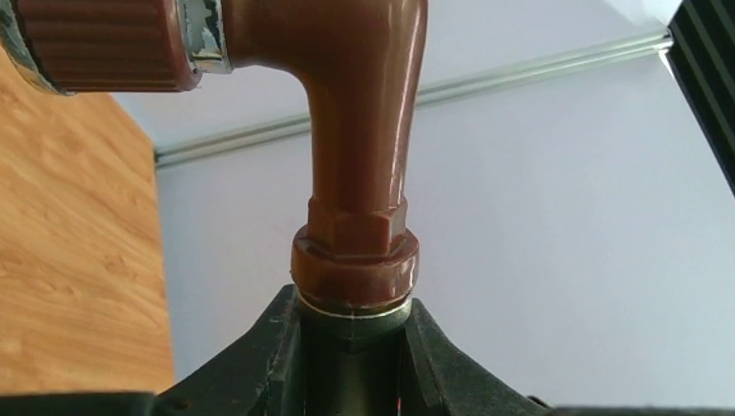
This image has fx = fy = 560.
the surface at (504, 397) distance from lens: 8.1 cm
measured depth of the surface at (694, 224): 90.7 cm
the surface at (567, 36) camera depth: 98.6 cm
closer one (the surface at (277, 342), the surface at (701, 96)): the surface at (277, 342)
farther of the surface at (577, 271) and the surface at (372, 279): the surface at (577, 271)
